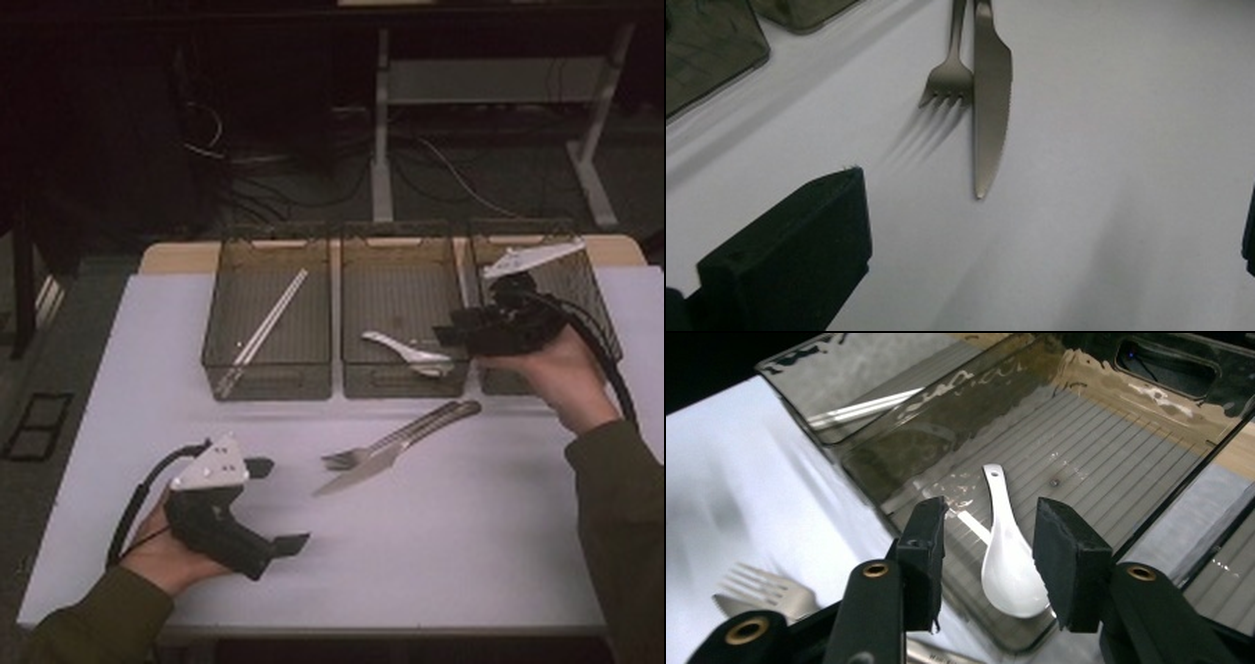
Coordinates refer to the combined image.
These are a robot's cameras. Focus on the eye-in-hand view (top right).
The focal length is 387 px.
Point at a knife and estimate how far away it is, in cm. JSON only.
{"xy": [991, 77], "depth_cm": 19.4}
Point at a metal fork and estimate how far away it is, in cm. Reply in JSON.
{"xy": [951, 57], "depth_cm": 20.2}
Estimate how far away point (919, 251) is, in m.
0.14
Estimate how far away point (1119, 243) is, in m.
0.15
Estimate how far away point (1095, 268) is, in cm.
14.2
